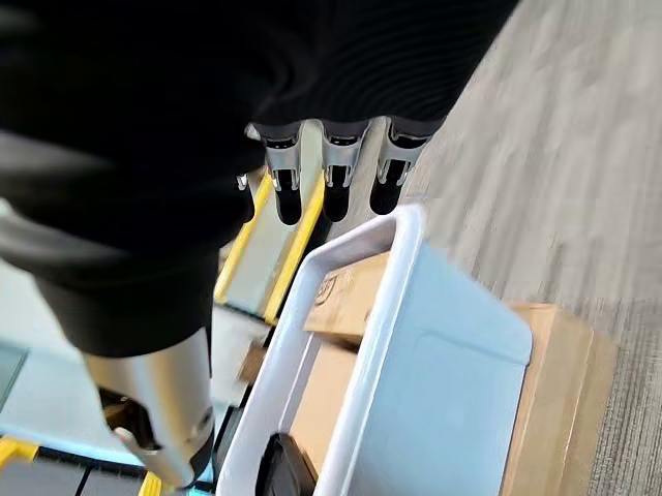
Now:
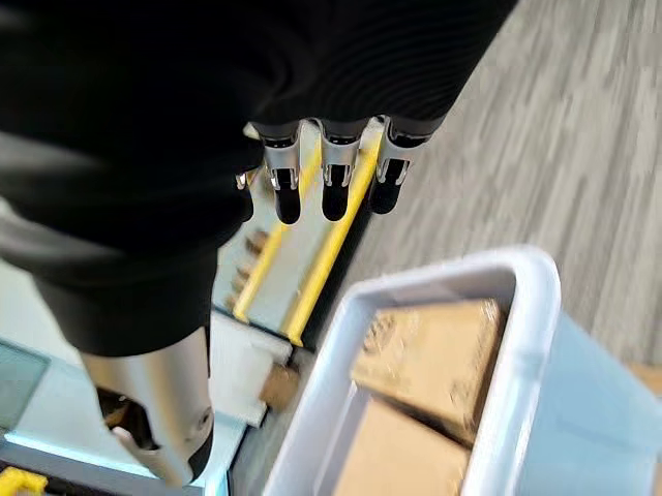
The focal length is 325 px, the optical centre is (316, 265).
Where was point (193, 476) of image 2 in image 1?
on the gripper
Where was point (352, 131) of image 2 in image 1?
on the gripper
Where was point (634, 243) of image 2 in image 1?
[546, 208]
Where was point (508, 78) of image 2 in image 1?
hidden
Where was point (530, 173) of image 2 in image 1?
[471, 153]
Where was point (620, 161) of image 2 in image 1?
[540, 139]
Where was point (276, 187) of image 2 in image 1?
on the gripper
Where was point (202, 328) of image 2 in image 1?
on the gripper
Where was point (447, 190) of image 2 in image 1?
hidden
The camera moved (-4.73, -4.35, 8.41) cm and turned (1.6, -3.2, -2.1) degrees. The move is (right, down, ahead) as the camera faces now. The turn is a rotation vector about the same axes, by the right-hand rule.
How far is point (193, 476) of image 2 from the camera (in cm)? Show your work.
Match in image 1: it moves with the camera, so can't triangulate
Depth by eye ≈ 12.3 cm
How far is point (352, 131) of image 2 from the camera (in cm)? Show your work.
Match in image 1: it moves with the camera, so can't triangulate
Depth by eye ≈ 12.3 cm
